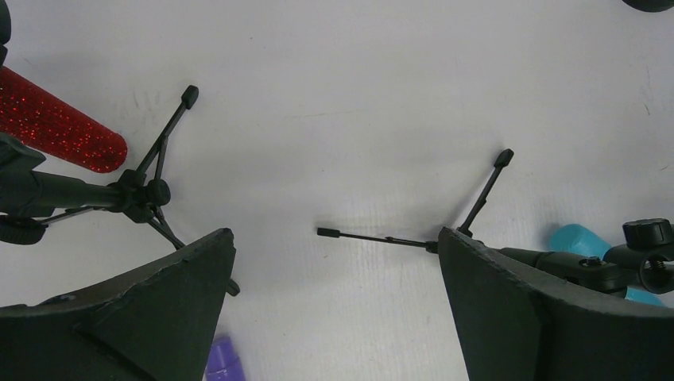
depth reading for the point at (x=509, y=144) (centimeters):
36.4
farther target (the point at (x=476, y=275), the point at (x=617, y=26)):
point at (x=617, y=26)
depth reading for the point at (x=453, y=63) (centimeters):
36.4
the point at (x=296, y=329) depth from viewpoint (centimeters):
32.9
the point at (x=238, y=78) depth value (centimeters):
34.1
